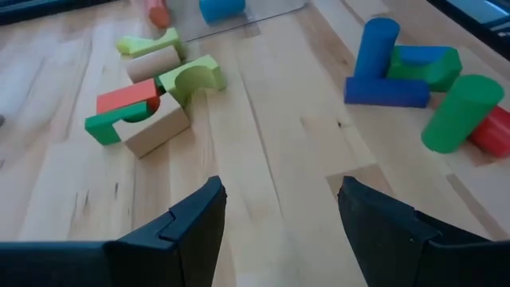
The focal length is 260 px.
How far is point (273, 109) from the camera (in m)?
0.267
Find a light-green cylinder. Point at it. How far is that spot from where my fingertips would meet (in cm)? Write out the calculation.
Where the fingertips would meet: at (281, 191), depth: about 11.0 cm
Light-green cylinder: at (475, 95), depth: about 17.3 cm
Ahead = object depth - fingertip depth = 17.3 - 11.0 = 6.3 cm
Right of the fingertips: about 13.8 cm
Down from the fingertips: about -5.3 cm
Straight-line distance = sqrt(ahead^2 + right^2 + down^2) = sqrt(6.3^2 + 13.8^2 + (-5.3)^2) = 16.1 cm
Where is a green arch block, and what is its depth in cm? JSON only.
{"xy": [440, 72], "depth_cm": 24.5}
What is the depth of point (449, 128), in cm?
19.6
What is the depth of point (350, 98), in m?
0.252
